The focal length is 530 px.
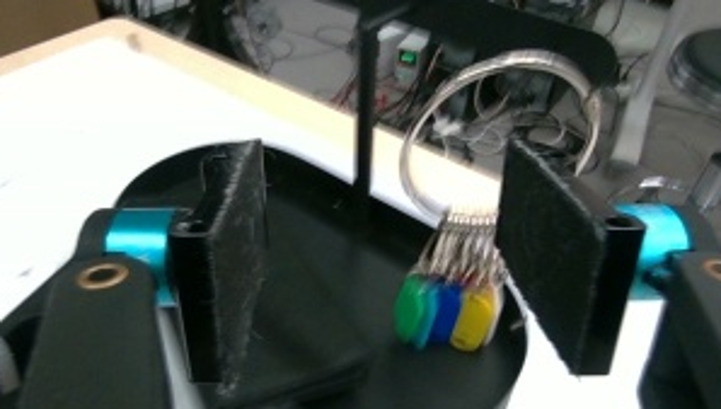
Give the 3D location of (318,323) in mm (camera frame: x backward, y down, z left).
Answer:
(-286, 65, 23)

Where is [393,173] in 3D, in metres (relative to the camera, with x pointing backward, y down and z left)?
(-0.466, -0.028, -0.028)

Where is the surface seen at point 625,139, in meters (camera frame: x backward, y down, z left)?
(-1.505, -0.183, -0.744)

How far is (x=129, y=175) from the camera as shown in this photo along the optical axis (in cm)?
43.4

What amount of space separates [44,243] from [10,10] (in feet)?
5.50

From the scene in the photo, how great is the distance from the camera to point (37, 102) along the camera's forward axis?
518 mm

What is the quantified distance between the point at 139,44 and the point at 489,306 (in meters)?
0.56

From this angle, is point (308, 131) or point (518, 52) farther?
point (308, 131)

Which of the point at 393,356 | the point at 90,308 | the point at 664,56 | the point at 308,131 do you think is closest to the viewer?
the point at 90,308

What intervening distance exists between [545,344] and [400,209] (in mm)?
124

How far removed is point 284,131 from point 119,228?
40.9 cm

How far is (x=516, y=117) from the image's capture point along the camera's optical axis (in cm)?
170.4

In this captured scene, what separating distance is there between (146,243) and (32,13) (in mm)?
2011

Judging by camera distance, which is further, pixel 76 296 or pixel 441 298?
pixel 441 298

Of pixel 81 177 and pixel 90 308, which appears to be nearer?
pixel 90 308

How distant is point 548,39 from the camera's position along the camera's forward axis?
0.708ft

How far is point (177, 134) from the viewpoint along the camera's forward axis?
48.2 centimetres

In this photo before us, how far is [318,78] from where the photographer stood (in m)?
1.91

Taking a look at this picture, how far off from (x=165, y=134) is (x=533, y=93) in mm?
1414

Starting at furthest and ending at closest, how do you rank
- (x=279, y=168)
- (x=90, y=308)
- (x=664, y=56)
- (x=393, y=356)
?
(x=664, y=56), (x=279, y=168), (x=393, y=356), (x=90, y=308)

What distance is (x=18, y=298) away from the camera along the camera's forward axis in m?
0.34

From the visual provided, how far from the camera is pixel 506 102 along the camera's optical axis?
170.4 centimetres

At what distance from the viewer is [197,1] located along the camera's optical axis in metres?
1.39
